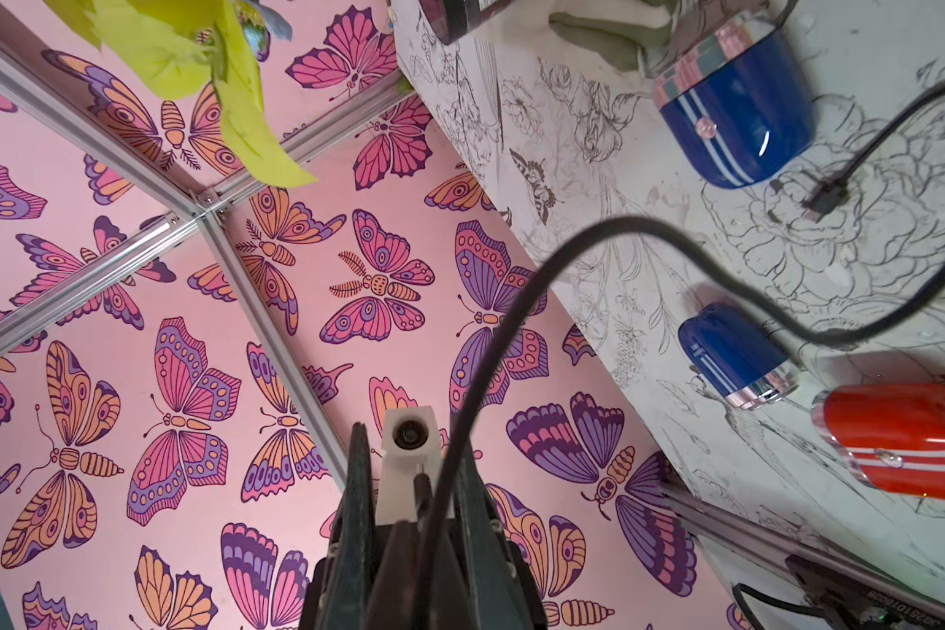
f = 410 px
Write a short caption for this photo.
Gripper above butterfly-patterned and floral surfaces
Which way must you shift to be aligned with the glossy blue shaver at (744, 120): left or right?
Right
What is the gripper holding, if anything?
Nothing visible
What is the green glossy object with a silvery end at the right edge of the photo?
The glossy object with a silvery end at the right edge is red, not green, and it looks like a small electric device.
